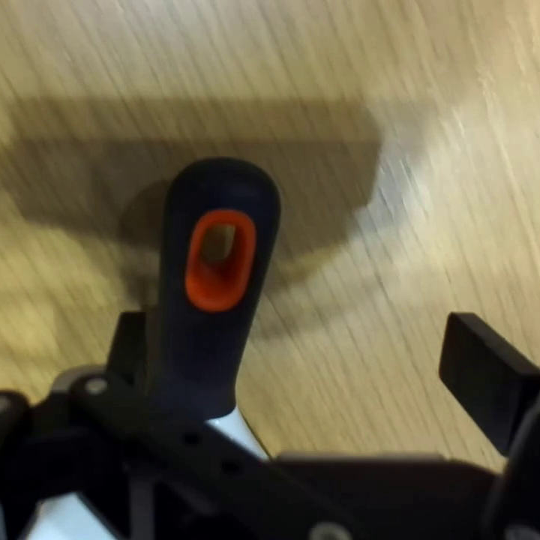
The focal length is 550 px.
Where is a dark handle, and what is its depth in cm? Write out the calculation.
Location: (200, 352)
Edge pixels: (159, 274), (258, 298)
Size in pixels = √((258 − 159)² + (298 − 274)²) = 102 px
True size ≈ 3.5 cm
Distance = focal length × true size / size in pixels = 550 × 3.5 / 102 = 18.9 cm
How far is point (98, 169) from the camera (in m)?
0.200
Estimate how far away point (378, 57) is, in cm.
18.8
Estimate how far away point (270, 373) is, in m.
0.238
